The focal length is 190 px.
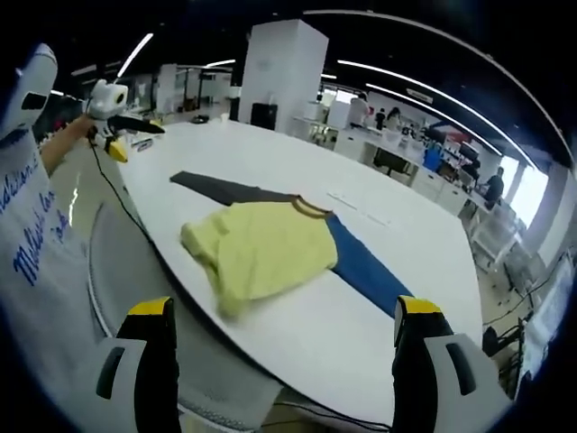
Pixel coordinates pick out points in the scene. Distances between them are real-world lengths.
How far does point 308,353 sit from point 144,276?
13.76 inches

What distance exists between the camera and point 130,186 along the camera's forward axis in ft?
1.77

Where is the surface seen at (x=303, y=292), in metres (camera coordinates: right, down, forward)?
(0.036, 0.148, 0.355)

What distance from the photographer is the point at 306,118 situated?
8.574 feet

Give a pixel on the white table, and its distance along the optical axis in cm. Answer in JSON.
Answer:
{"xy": [270, 153], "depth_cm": 96.7}

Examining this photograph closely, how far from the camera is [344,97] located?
4.29 meters

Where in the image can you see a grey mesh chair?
(135, 271)

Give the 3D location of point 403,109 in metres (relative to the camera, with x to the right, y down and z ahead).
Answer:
(4.147, -3.792, 4.949)

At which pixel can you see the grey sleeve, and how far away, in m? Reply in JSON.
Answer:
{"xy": [221, 189], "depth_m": 0.605}

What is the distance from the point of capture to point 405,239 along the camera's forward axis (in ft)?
1.81

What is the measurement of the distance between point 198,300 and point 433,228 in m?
0.89

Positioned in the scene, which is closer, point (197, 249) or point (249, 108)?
point (197, 249)

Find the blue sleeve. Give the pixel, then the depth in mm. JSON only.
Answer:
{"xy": [365, 271], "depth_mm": 418}

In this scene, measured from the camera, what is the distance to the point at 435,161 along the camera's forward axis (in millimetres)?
1800

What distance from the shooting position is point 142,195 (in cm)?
51.1

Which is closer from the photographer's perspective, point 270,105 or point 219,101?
point 270,105

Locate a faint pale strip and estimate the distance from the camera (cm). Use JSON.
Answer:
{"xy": [361, 209], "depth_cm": 65.7}

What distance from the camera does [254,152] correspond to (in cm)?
94.6

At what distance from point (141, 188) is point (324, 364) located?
74.6cm

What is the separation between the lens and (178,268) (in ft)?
1.12

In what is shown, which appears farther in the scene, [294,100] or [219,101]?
[219,101]

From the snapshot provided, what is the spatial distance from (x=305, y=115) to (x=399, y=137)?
1429 mm
